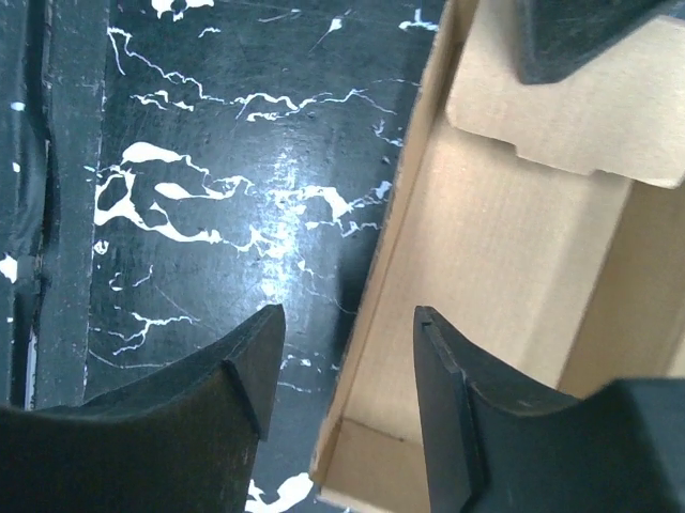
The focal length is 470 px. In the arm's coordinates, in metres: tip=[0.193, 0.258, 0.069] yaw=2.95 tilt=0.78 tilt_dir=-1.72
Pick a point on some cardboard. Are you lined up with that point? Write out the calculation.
Cardboard: at (553, 255)
Where the gripper would land, going straight down: (355, 289)
Gap right in the picture ≈ 0.085 m
Gap up in the picture ≈ 0.015 m
Picture right, in the arm's axes = (cos(yaw), sin(yaw)) = (cos(2.95), sin(2.95)) = (-0.982, 0.190)
Picture up, in the arm's axes = (-sin(yaw), cos(yaw)) = (-0.190, -0.982)
Move = gap right · picture right + gap up · picture up = 0.085 · (-0.982, 0.190) + 0.015 · (-0.190, -0.982) = (-0.086, 0.001) m
Goal = tip + move = (0.193, 0.258) + (-0.086, 0.001) = (0.107, 0.259) m
Length of the move = √((-0.086)² + 0.001²) = 0.086 m
Lined up (within 0.02 m)? 0.086 ≥ 0.02, so no
